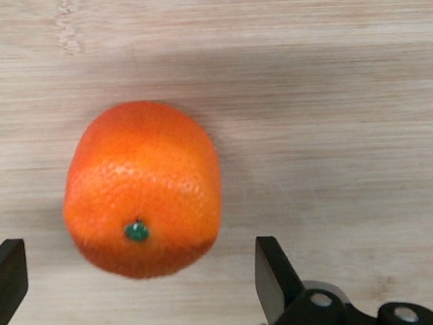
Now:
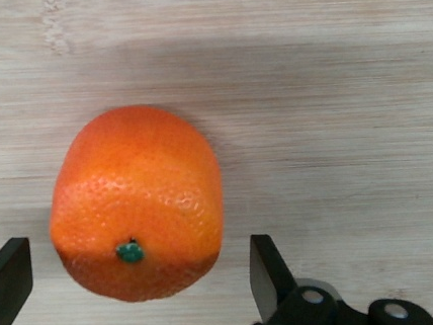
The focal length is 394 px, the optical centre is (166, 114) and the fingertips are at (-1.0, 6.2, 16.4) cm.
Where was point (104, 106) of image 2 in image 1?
[112, 102]
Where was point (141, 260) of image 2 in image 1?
[147, 239]
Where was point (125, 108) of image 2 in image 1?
[132, 103]
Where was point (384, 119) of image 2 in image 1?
[371, 115]
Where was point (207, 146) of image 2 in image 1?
[207, 138]
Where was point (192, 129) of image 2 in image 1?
[193, 122]
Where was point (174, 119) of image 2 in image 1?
[177, 113]
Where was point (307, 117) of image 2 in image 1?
[299, 113]
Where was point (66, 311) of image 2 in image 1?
[74, 296]
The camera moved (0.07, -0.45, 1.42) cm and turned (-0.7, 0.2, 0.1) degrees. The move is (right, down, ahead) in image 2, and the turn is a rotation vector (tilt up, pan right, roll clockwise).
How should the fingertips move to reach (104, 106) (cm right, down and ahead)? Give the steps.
In image 1: (112, 102)
Lens distortion: small
With the camera's turn undone = (112, 102) rotated by (0.7, -0.2, -0.1) degrees = (111, 97)
Shift in y = 97 − 106 = -9 px, too small to triangulate
Estimated depth ≈ 17.0 cm
Right of the camera = (x − centre x) × depth / focal length = (104 − 166) × 17.0 / 394 = -2.7 cm
Down from the camera = (y − centre y) × depth / focal length = (106 − 114) × 17.0 / 394 = -0.3 cm
From the fingertips = (right, down, depth) − fingertips = (-2.7, -0.3, 17.0) − (-1.0, 6.2, 16.4) = (-1.7, -6.5, 0.6) cm
Between the fingers? no
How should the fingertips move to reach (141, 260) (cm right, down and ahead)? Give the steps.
In image 1: (147, 239)
Lens distortion: small
With the camera's turn undone = (147, 239) rotated by (0.7, -0.2, -0.1) degrees = (146, 234)
Shift in y = 234 − 260 = -26 px
Pixels from centre = 234 − 114 = 120 px
Depth = (focal length × move down − pixels from centre × move ahead) / shift = (394 × (-0.45) − 120 × 1.42) / (-26) = (-177.3 − 170.4) / (-26) = -347.7 / (-26) = 13.4 cm
Right of the camera = (x − centre x) × depth / focal length = (141 − 166) × 13.4 / 394 = -0.9 cm
Down from the camera = (y − centre y) × depth / focal length = (260 − 114) × 13.4 / 394 = 5.0 cm
From the fingertips = (right, down, depth) − fingertips = (-0.9, 5.0, 13.4) − (-1.0, 6.2, 16.4) = (0.1, -1.2, -3.0) cm
Between the fingers? maybe
